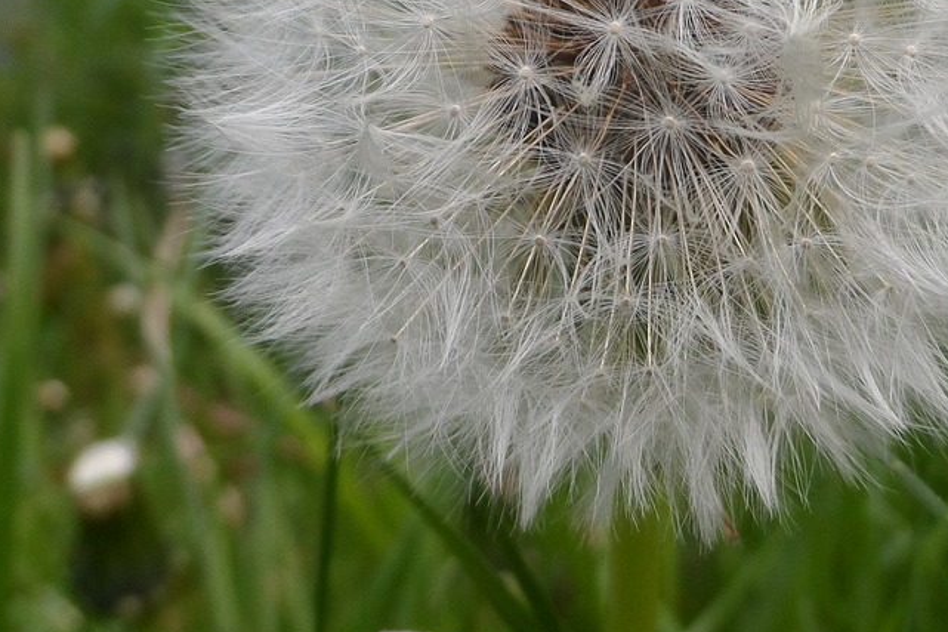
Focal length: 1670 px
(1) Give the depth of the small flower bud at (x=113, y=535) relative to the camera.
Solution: 0.198 m.
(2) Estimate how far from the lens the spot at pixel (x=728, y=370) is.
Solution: 0.152 m.
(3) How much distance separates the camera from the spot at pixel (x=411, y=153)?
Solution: 0.155 m.
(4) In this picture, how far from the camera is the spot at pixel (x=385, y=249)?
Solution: 0.157 m.
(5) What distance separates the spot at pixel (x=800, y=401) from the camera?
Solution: 0.153 m.
